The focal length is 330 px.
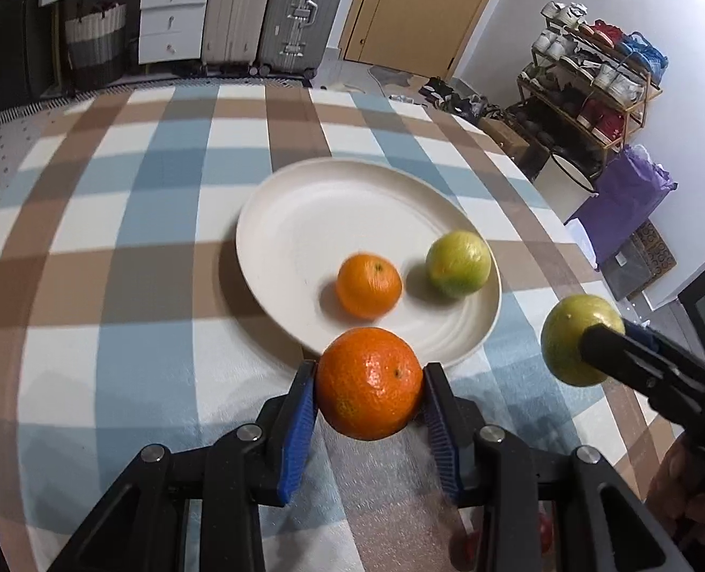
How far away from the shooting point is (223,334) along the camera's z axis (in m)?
0.19

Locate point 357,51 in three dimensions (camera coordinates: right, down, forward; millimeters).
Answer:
(12, -1612, 1849)

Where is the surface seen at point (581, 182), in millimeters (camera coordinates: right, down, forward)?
(947, -436, 1084)

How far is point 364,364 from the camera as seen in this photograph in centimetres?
10.4

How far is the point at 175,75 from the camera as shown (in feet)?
4.14

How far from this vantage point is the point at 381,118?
42.1cm

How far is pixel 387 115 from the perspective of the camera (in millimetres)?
434

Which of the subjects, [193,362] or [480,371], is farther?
[480,371]

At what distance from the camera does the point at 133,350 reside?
0.16m

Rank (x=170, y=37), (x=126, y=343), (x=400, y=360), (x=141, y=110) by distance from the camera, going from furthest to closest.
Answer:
(x=170, y=37)
(x=141, y=110)
(x=126, y=343)
(x=400, y=360)

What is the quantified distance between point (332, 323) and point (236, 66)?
1726 millimetres

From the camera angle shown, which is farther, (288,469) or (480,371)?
(480,371)

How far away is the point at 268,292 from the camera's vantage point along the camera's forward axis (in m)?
0.20

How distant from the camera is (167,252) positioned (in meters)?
0.21

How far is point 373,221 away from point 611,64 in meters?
1.60

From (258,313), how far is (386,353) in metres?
0.12
